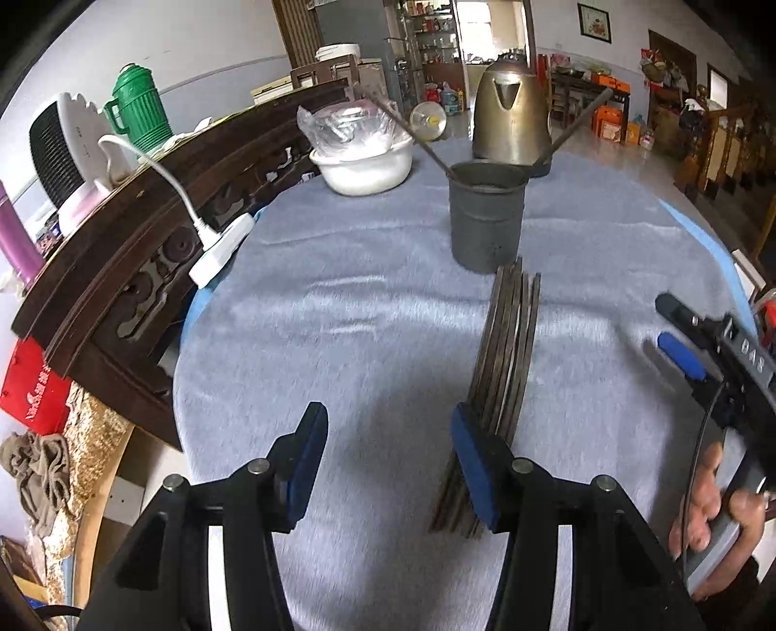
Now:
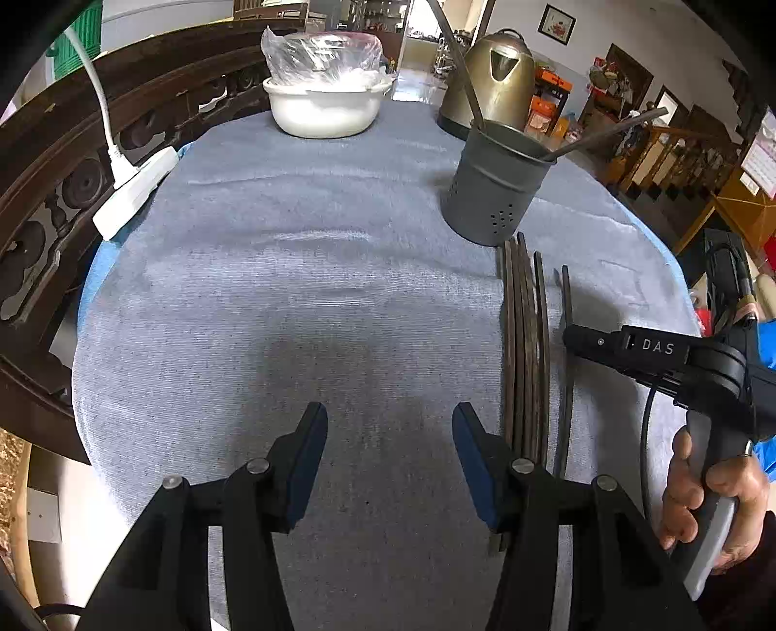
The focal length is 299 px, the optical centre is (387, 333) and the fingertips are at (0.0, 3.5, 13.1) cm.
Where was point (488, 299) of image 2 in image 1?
[472, 320]
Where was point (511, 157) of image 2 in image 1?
[478, 193]
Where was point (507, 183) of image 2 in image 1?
[482, 217]
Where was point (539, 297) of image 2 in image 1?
[531, 314]
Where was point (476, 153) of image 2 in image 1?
[455, 195]
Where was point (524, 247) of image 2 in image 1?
[519, 271]
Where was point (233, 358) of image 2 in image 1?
[281, 368]
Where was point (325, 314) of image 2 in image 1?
[342, 338]
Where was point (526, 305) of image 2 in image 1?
[506, 322]
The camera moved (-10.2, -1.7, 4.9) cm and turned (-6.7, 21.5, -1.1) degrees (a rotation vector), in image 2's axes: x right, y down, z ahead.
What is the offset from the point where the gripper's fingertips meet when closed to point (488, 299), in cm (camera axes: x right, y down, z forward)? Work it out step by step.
In image 1: (472, 320)
Lens distortion: small
With the camera's turn undone = (472, 320) rotated by (6.7, -21.5, 1.1) degrees = (358, 286)
Parallax in x = 358 - 488 = -130 px
Pixels from centre = 358 - 387 = -29 px
Depth = (focal length * move right - pixels from centre * move ahead) / parallax = (299 * (-10.2) - (-29) * 4.9) / (-130) = (-3049.8 - (-142.1)) / (-130) = -2907.7 / (-130) = 22.4 cm
Right of the camera ≈ 7.9 cm
Down from the camera ≈ -2.7 cm
From the fingertips = (right, down, depth) - fingertips = (7.9, -2.7, 22.4) - (0.0, 3.5, 13.1) = (7.9, -6.2, 9.3) cm
If I closed now, would that point be between the fingertips? no
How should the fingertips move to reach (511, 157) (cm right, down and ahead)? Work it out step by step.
In image 1: (478, 193)
Lens distortion: too large to triangulate
Depth by eye ≈ 18.2 cm
Right of the camera ≈ 9.4 cm
Down from the camera ≈ -13.3 cm
From the fingertips = (right, down, depth) - fingertips = (9.4, -13.3, 18.2) - (0.0, 3.5, 13.1) = (9.4, -16.8, 5.1) cm
If I closed now, would that point be between the fingertips? no
